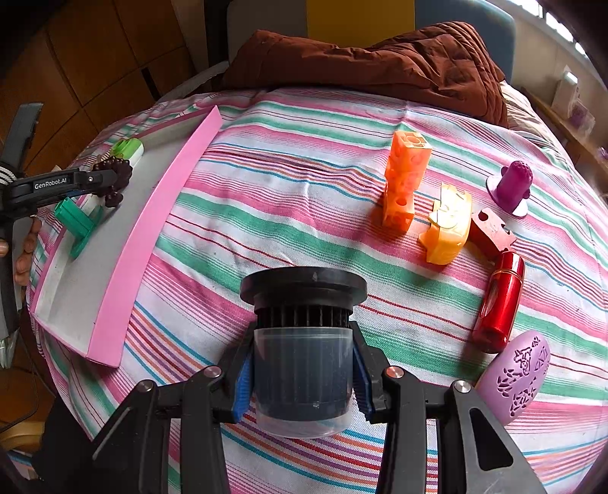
Looking at this photo, is the point at (475,187) farther from the camera than the point at (168,334)? Write 1 for yes and 0 for no.
1
Seen from the camera, which is farther off, the point at (260,106) or the point at (158,361)?
The point at (260,106)
Kindly provide the distance between the point at (475,187) and the point at (168,334). I need it in cm.
~27.8 cm
please estimate depth for the point at (219,249)
I need it in cm.
~15.4 cm
What's the depth of the point at (229,368) in this frame? I need it in cm.
~7.9 cm
What's the depth of the point at (403,338) in this frame? I need it in cm.
~11.8 cm
